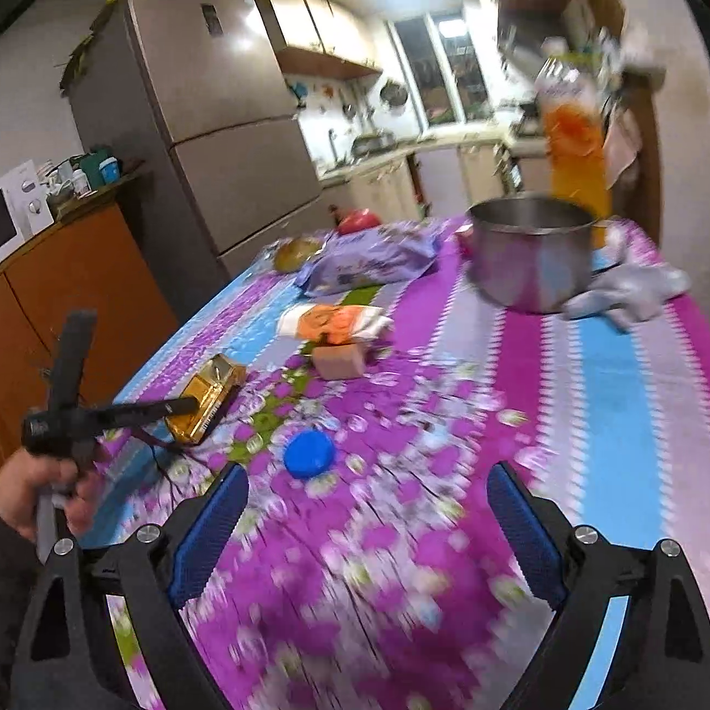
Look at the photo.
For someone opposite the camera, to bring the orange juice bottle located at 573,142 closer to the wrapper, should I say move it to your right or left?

right

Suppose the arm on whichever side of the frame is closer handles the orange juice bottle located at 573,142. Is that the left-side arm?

no

